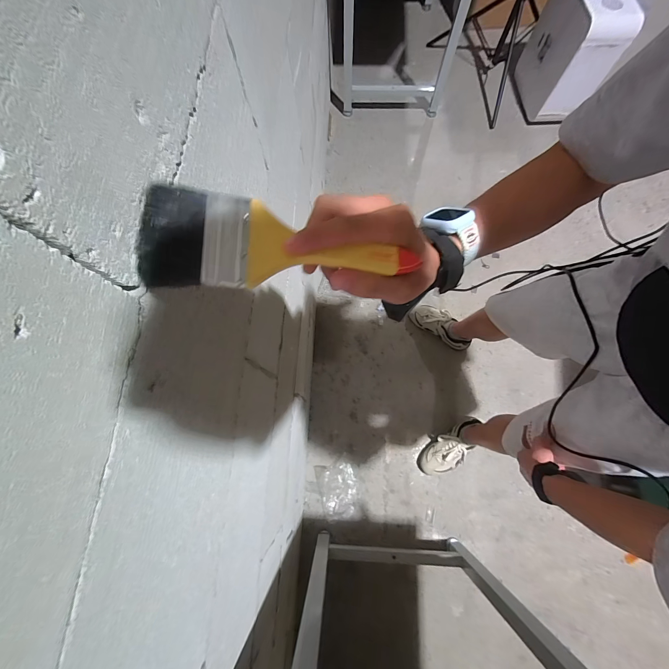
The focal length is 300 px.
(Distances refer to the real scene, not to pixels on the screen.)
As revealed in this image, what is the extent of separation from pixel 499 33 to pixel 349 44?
2.887 feet

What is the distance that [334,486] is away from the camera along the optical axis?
1.08 m

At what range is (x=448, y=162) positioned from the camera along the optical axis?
1455mm

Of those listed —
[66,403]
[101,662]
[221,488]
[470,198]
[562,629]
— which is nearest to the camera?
[66,403]

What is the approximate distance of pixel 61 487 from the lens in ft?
0.46

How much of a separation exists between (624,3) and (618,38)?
0.10 m

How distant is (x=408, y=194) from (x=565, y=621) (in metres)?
1.74

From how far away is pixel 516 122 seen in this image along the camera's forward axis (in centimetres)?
148.3

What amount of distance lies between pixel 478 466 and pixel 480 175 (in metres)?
1.33

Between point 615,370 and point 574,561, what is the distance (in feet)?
3.08

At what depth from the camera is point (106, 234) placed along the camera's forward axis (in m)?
0.16

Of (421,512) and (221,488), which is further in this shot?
(421,512)

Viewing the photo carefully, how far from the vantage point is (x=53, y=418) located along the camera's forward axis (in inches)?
5.28

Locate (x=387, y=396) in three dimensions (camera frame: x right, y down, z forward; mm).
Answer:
(209, 244, 1166)

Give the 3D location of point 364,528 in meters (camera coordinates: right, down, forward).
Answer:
(0.107, 0.686, 1.052)

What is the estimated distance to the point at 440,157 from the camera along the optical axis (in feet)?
4.78

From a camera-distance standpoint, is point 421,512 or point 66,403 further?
point 421,512

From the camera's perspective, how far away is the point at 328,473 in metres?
1.08

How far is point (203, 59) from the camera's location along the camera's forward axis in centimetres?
25.1

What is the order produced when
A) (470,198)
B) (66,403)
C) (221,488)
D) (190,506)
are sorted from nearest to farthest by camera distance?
1. (66,403)
2. (190,506)
3. (221,488)
4. (470,198)

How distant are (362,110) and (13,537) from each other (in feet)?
6.14

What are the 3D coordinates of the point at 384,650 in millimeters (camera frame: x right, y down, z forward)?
(163, 1035, 977)

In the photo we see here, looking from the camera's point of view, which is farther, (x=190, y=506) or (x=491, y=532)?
(x=491, y=532)
